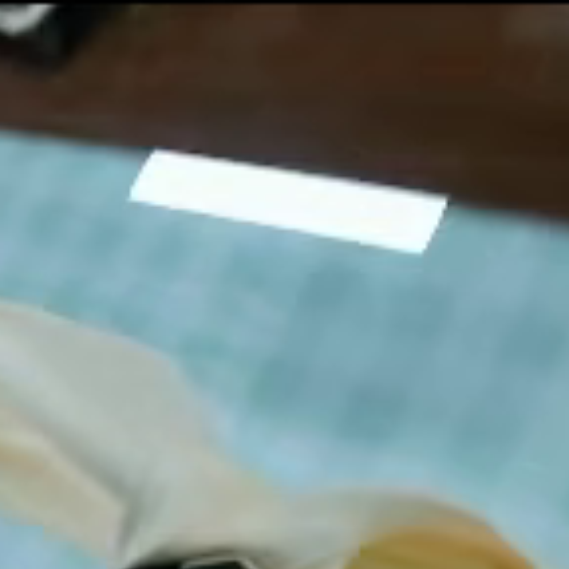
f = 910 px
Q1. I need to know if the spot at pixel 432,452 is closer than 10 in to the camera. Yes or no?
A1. no

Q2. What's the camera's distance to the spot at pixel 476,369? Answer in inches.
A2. 24.2 in, roughly.

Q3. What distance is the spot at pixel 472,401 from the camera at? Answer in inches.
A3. Close to 23.8 in.

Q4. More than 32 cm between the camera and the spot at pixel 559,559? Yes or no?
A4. yes

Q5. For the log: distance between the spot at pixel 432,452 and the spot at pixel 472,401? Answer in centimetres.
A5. 4.3 cm or so.

